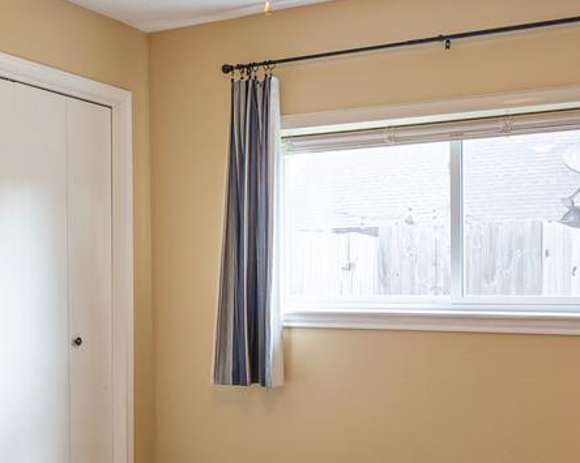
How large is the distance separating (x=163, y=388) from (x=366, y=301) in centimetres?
113

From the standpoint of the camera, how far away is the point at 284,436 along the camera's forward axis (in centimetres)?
356

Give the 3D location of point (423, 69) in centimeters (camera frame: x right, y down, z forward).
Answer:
(55, -65, 334)

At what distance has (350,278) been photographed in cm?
354

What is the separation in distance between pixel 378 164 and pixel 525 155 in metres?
0.63

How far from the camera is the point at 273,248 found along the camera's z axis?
3.49 meters

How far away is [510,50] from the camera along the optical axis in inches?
125

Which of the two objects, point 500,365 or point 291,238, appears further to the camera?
point 291,238

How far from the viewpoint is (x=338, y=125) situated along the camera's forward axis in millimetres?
3524

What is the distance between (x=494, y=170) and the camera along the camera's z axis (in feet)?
10.7

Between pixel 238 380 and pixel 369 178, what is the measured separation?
106 centimetres

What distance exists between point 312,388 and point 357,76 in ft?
4.47

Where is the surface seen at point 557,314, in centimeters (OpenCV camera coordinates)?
(101, 32, 300)

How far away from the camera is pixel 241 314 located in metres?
3.50

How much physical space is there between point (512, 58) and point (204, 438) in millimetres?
2176

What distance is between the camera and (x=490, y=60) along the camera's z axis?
126 inches

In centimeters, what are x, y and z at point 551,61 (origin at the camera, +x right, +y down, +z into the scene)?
(99, -64, 309)

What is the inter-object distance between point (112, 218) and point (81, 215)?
0.65 feet

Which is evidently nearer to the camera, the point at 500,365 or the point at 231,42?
the point at 500,365

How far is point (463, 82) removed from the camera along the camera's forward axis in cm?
325
